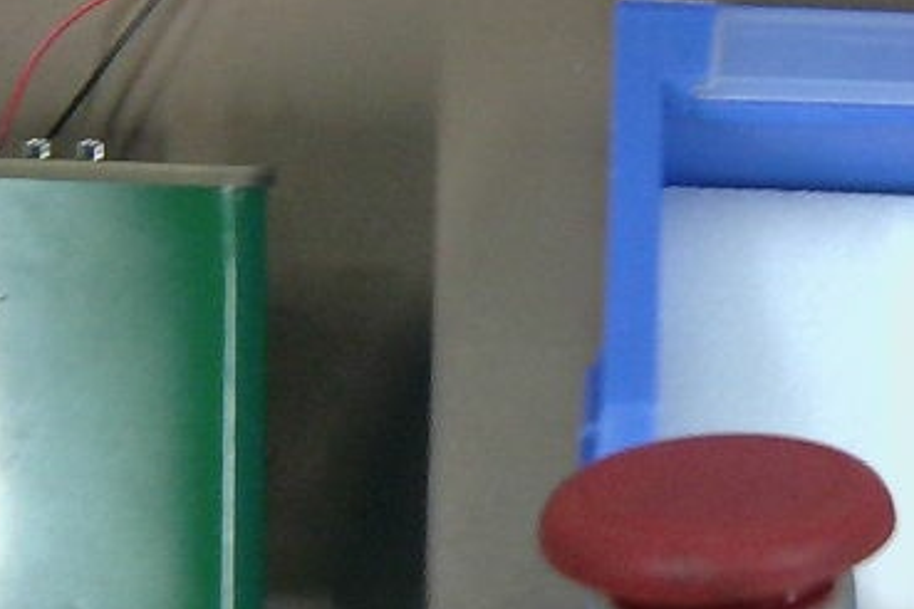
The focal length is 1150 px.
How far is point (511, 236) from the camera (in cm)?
37.0
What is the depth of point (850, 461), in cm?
14.2
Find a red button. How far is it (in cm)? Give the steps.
Position in the image: (731, 531)
Opposite edges: (541, 532), (890, 532)
Size in the image = 890 - 541 = 349 px
True size ≈ 4.0 cm
Distance = focal length · true size / size in the image = 1150 · 4.0 / 349 = 13.2 cm
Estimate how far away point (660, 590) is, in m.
0.124
